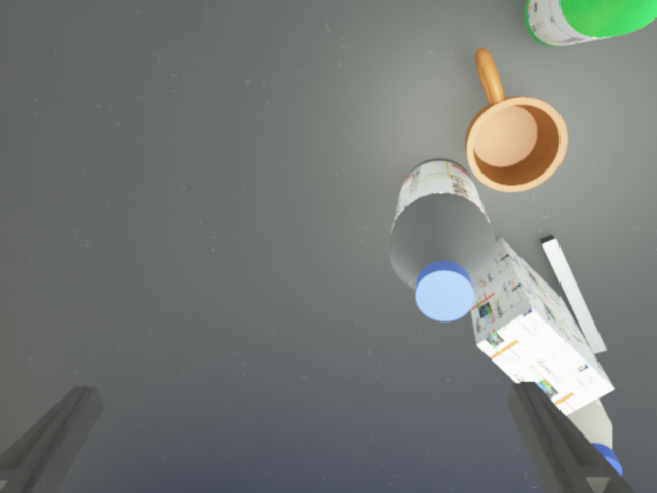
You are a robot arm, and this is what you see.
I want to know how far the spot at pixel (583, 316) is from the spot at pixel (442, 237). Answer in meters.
about 0.257 m
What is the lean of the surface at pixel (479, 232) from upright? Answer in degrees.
about 27°
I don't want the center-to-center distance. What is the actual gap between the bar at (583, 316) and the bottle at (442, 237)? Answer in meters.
about 0.073 m
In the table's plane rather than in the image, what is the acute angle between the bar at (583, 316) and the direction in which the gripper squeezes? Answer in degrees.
about 61°
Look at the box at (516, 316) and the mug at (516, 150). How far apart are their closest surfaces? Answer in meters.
about 0.062 m
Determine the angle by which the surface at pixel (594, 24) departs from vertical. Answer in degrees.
about 24°
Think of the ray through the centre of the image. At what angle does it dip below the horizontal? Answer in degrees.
about 65°
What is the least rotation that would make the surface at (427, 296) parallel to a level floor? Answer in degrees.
about 0°
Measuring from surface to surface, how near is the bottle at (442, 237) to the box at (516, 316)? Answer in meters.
about 0.041 m
